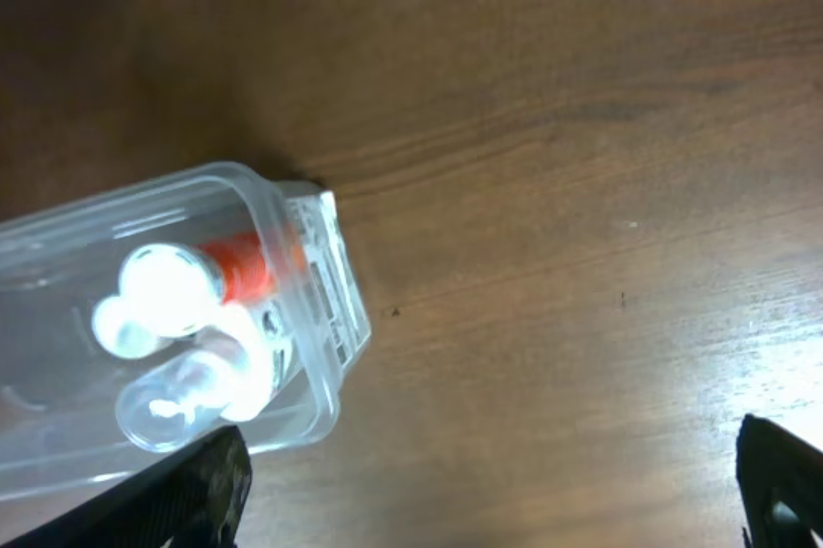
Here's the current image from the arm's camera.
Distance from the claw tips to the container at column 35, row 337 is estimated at 15.9 in.
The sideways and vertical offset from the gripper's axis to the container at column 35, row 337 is 12.4 in to the left and 4.6 in down.
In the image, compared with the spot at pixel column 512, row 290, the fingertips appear lower.
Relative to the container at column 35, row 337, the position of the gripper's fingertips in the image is lower.
